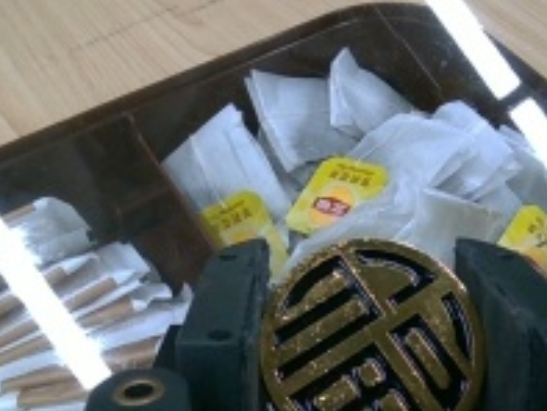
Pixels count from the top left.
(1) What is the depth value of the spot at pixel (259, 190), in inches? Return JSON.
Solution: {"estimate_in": 8.1}
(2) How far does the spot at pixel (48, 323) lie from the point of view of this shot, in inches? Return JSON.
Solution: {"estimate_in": 7.3}
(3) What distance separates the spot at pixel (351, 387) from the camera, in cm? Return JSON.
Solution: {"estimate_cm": 8.3}
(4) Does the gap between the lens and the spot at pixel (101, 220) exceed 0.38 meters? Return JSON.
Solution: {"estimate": false}
